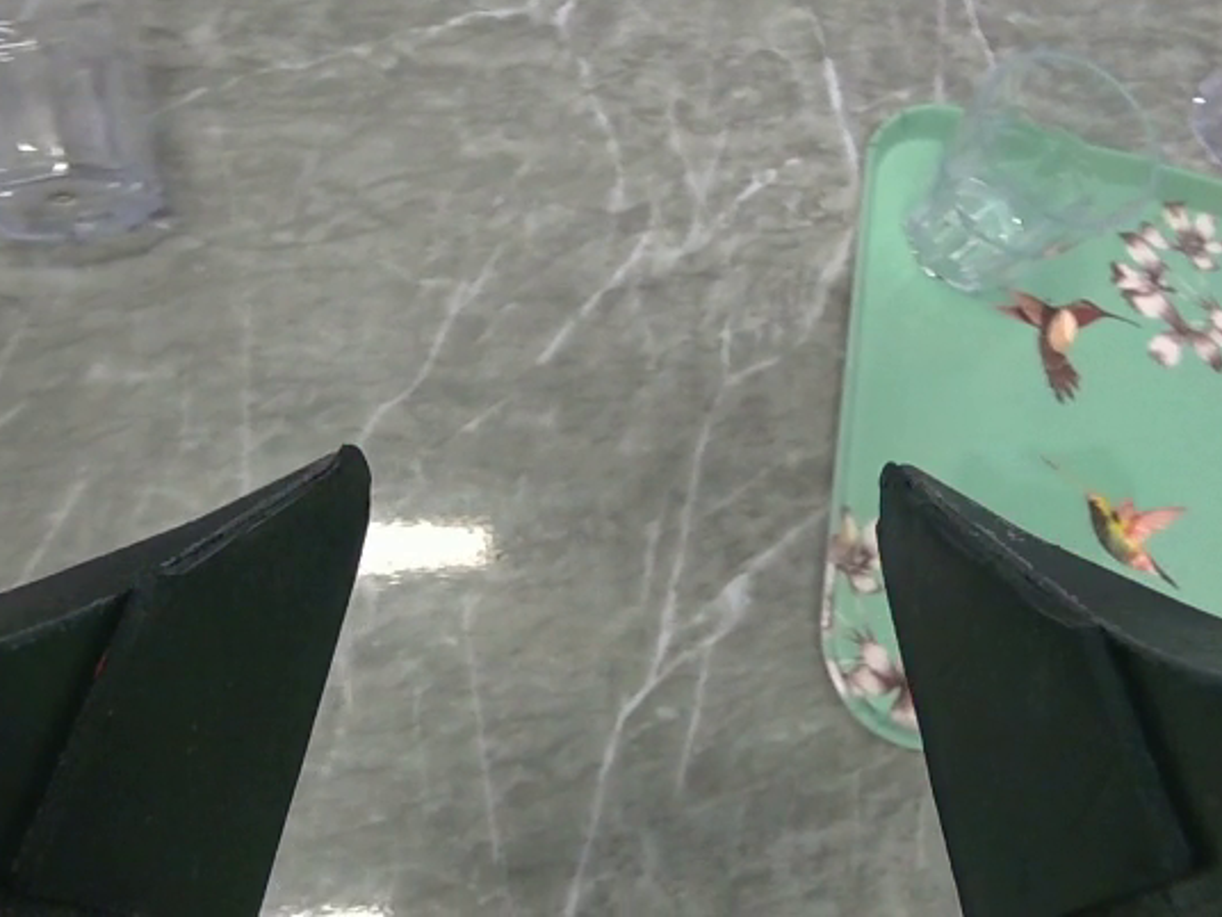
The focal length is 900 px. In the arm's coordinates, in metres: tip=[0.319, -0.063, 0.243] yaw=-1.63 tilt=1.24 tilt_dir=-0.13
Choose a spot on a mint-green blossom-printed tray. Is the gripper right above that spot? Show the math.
Mint-green blossom-printed tray: at (1168, 404)
Where the gripper would land: (528, 609)
Gap right in the picture ~ 0.308 m
Gap up in the picture ~ 0.108 m
Picture right, in the arm's axes = (cos(yaw), sin(yaw)) = (cos(-1.63), sin(-1.63)) = (-0.059, -0.998)
Picture up, in the arm's axes = (-sin(yaw), cos(yaw)) = (0.998, -0.059)
Move = gap right * picture right + gap up * picture up = 0.308 * (-0.059, -0.998) + 0.108 * (0.998, -0.059) = (0.090, -0.314) m
New position = tip + move = (0.319, -0.063) + (0.090, -0.314) = (0.409, -0.377) m
Distance to move = sqrt(0.090**2 + (-0.314)**2) = 0.327 m
Lined up (within 0.02 m)? 0.327 >= 0.02, so no
